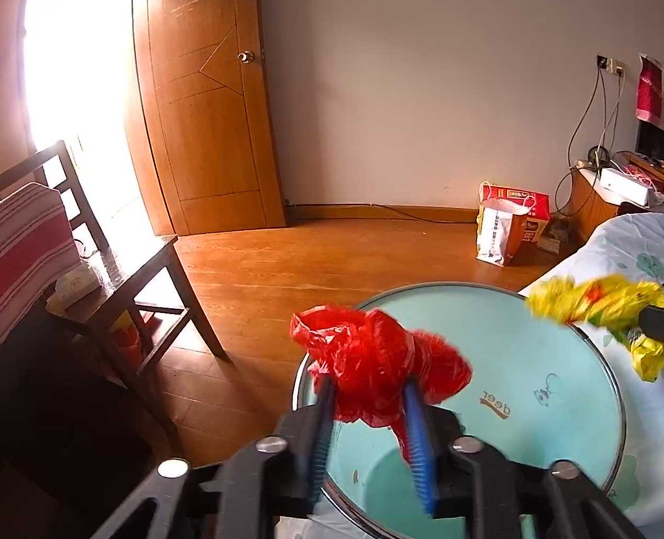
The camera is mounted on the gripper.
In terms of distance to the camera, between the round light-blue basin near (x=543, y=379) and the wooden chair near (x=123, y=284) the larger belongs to the wooden chair.
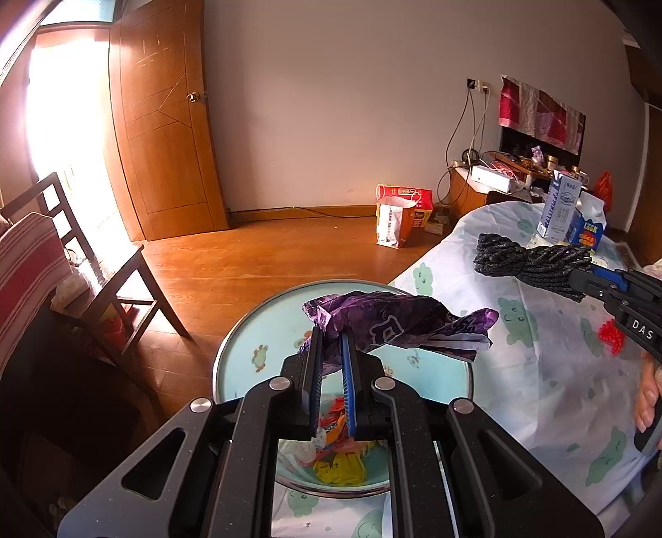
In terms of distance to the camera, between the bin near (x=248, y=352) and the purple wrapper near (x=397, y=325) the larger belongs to the bin.
